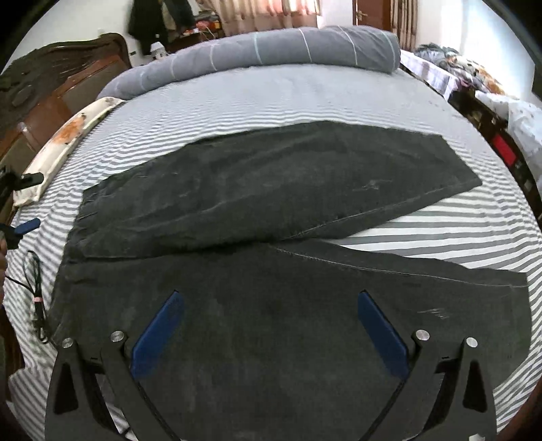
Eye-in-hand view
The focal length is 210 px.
Question: Estimate the camera's range to pixel (219, 142). Give it in cm.
Answer: 28.9 centimeters

Question: Estimate the camera's range to pixel (321, 236). Give it in cm.
Answer: 19.2 centimeters

Question: Estimate the camera's range to pixel (302, 141). Give it in cm.
Answer: 27.4 centimeters

Question: Estimate the camera's range to pixel (185, 247). Give it in cm.
Answer: 19.5 centimeters

